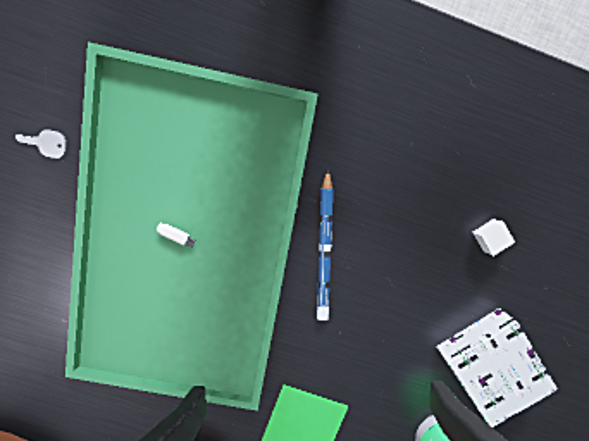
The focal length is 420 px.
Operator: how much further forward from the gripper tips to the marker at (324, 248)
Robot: The marker at (324, 248) is 258 millimeters ahead.
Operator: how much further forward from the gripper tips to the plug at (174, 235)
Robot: The plug at (174, 235) is 258 millimeters ahead.
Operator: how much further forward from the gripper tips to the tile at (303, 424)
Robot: The tile at (303, 424) is 269 millimeters ahead.
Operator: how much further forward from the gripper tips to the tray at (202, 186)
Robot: The tray at (202, 186) is 266 millimeters ahead.
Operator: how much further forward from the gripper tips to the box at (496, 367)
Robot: The box at (496, 367) is 230 millimeters ahead.
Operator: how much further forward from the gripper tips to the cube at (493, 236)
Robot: The cube at (493, 236) is 245 millimeters ahead.
